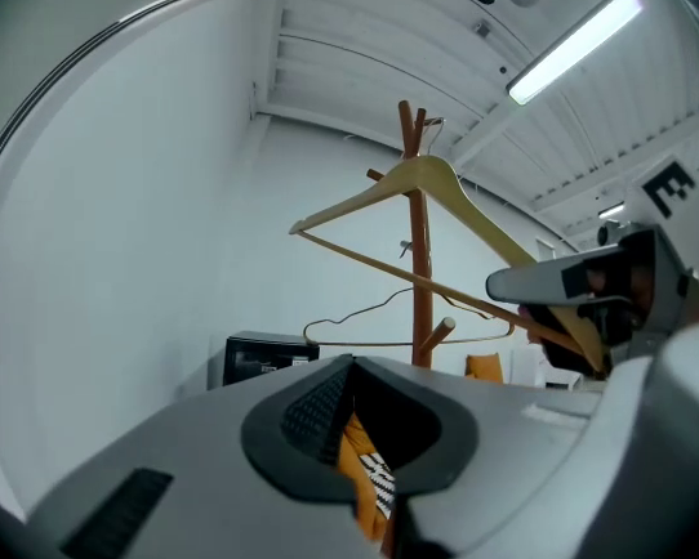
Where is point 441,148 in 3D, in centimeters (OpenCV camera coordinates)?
(96.6, -133.2, 164.3)

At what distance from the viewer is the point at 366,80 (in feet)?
3.534

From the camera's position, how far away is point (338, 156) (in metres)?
1.476

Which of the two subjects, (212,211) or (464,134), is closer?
(212,211)

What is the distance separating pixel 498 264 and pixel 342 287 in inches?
71.34

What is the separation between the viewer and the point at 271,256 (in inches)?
46.97

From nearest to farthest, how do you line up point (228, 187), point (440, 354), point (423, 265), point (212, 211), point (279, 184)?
point (423, 265) < point (212, 211) < point (228, 187) < point (279, 184) < point (440, 354)

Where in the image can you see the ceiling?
(369,49)

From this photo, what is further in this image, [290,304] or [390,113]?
[390,113]

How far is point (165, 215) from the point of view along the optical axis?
22.33 inches

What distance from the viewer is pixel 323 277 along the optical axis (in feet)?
4.212

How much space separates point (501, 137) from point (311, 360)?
2.508 m

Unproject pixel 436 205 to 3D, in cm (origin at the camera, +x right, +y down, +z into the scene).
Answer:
(84.4, -70.2, 170.3)

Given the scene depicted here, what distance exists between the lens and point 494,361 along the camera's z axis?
4.869 ft

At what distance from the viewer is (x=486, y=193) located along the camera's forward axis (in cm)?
206.5

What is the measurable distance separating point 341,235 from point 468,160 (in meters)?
1.690

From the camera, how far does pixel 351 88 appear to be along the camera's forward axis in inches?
45.34

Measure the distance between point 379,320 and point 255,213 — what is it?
113.3 centimetres

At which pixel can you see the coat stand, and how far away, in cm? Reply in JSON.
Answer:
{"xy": [422, 316], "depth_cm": 30.5}
